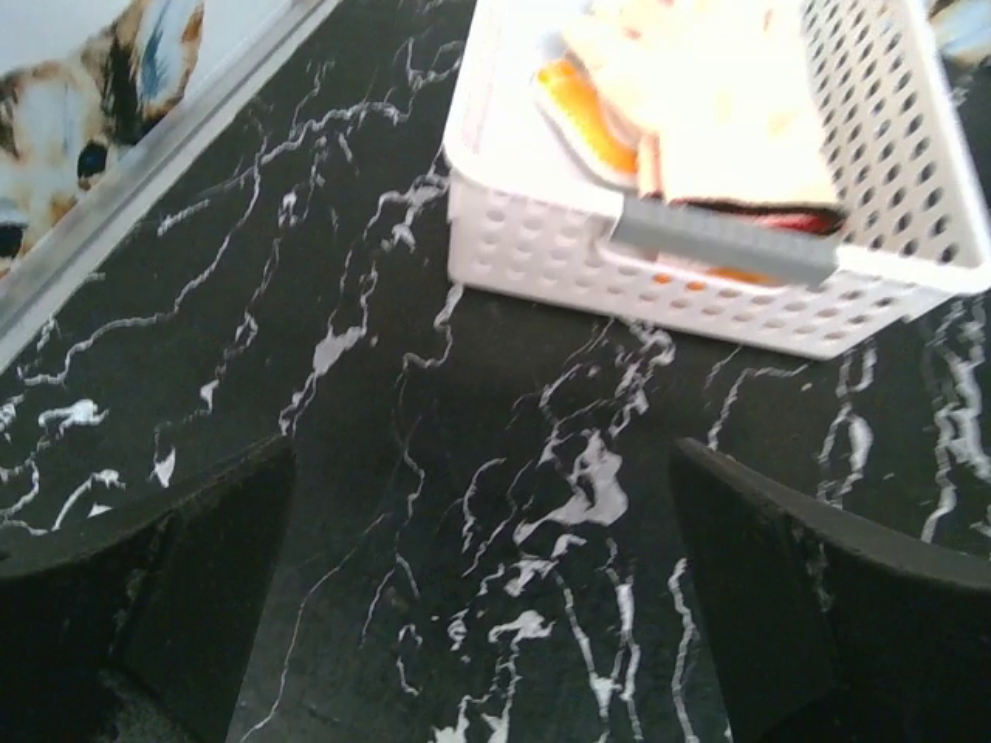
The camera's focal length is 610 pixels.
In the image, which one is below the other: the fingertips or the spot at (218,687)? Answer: the spot at (218,687)
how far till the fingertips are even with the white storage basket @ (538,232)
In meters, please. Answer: 0.109
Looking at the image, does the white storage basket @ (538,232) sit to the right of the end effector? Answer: yes
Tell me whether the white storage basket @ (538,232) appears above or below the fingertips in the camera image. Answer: above
